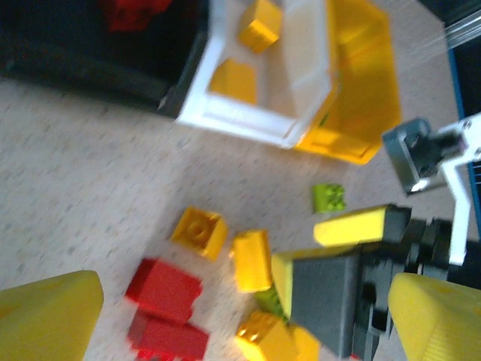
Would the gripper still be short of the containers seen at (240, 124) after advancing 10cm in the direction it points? yes
